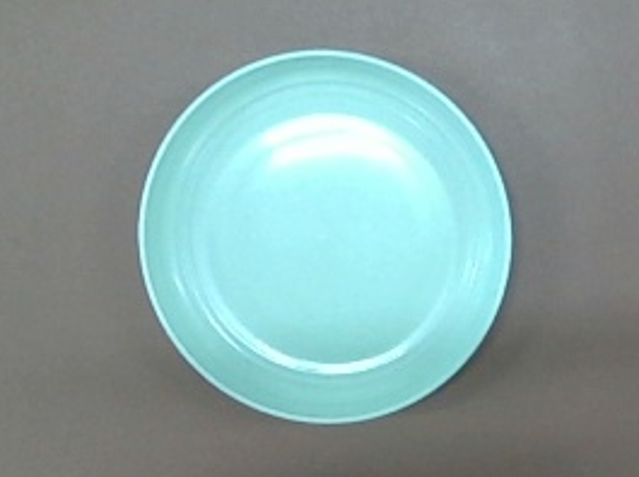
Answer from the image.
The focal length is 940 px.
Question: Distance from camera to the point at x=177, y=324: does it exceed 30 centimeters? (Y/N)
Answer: Y

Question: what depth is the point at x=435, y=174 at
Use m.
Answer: 0.506 meters or so.

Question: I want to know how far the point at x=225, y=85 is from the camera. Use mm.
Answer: Roughly 501 millimeters.

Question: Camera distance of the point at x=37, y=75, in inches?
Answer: I'd say 21.1 inches.

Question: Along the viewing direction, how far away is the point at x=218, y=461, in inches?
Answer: Estimated at 21.2 inches.

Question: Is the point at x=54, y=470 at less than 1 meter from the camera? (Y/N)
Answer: Y

